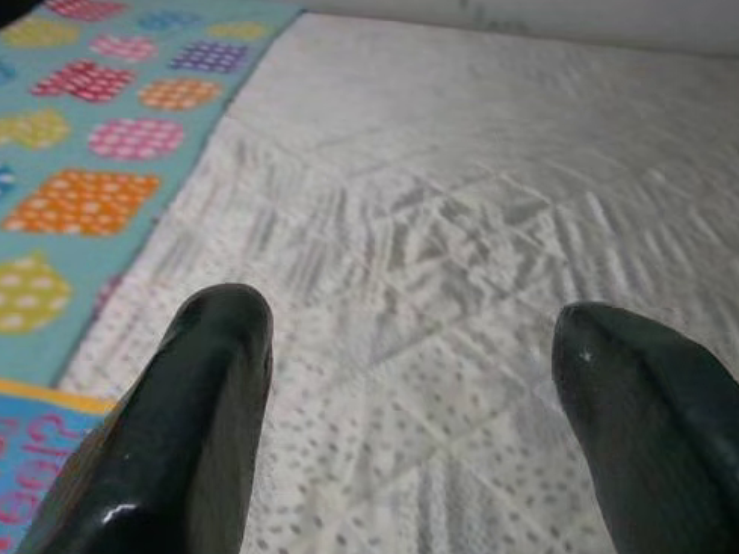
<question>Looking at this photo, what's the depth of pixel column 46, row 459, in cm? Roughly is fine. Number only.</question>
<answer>42</answer>
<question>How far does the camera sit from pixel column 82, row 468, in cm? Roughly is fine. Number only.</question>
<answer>6</answer>
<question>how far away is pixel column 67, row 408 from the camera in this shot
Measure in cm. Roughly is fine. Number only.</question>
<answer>46</answer>
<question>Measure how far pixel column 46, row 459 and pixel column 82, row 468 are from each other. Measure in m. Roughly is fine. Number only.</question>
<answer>0.42</answer>
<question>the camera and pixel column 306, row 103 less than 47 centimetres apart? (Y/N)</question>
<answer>N</answer>
